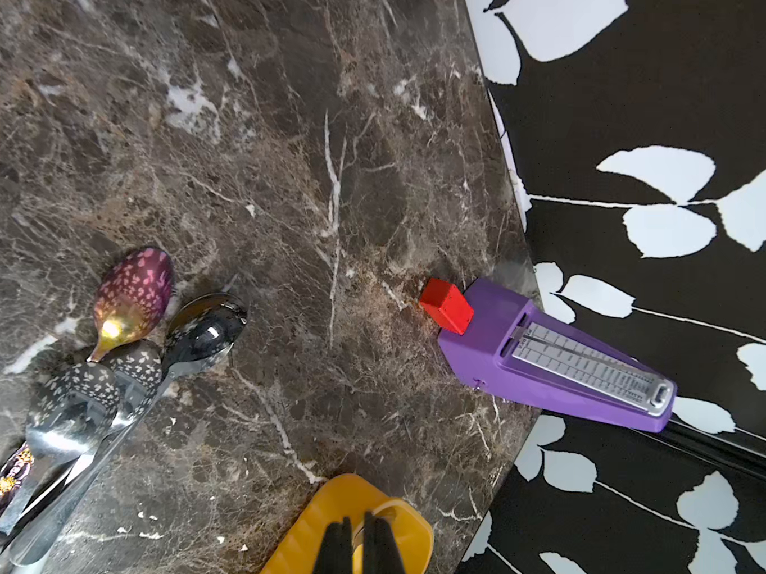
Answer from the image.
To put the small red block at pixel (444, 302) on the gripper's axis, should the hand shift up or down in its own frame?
It's down in the gripper's frame.
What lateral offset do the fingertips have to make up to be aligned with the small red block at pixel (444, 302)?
From here, 9.5 cm right.
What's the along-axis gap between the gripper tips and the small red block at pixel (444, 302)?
That'd be 27.6 cm.
